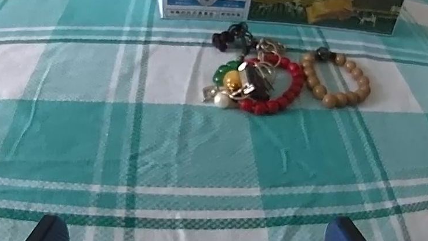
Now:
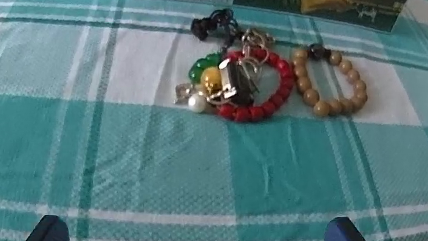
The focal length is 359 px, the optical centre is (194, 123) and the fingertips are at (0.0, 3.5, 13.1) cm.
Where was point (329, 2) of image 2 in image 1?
[332, 12]
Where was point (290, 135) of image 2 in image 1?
[303, 123]
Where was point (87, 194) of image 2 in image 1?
[133, 174]
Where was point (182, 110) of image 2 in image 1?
[210, 107]
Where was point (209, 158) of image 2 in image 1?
[234, 144]
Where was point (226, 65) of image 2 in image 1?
[244, 68]
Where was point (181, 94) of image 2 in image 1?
[207, 94]
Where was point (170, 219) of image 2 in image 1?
[204, 192]
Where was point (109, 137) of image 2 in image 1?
[149, 130]
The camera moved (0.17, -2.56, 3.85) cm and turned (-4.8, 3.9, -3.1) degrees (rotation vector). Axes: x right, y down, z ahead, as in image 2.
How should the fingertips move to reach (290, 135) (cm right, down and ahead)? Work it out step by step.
In image 1: (303, 123)
Lens distortion: small
With the camera's turn undone = (303, 123) rotated by (4.8, -3.9, 3.1) degrees = (278, 98)
Shift in y = 98 - 135 = -37 px
Pixels from centre = 98 - 123 = -25 px
Depth = (focal length × move down - pixels from centre × move ahead) / shift = (359 × (-2.56) - (-25) × 3.85) / (-37) = (-919.04 - (-96.25)) / (-37) = -822.79 / (-37) = 22.2 cm
Right of the camera ≈ 6.1 cm
Down from the camera ≈ 0.7 cm
From the fingertips = (right, down, depth) - fingertips = (6.1, 0.7, 22.2) - (0.0, 3.5, 13.1) = (6.1, -2.8, 9.1) cm
Between the fingers? no
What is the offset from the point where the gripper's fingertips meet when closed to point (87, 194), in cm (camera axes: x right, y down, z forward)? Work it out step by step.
In image 1: (133, 174)
Lens distortion: small
With the camera's turn undone = (133, 174) rotated by (4.8, -3.9, 3.1) degrees = (106, 140)
Shift in y = 140 - 194 = -54 px
Pixels from centre = 140 - 123 = 17 px
Depth = (focal length × move down - pixels from centre × move ahead) / shift = (359 × (-2.56) - 17 × 3.85) / (-54) = (-919.04 - 65.45) / (-54) = -984.49 / (-54) = 18.2 cm
Right of the camera ≈ -5.7 cm
Down from the camera ≈ 3.8 cm
From the fingertips = (right, down, depth) - fingertips = (-5.7, 3.8, 18.2) - (0.0, 3.5, 13.1) = (-5.7, 0.3, 5.1) cm
Between the fingers? no
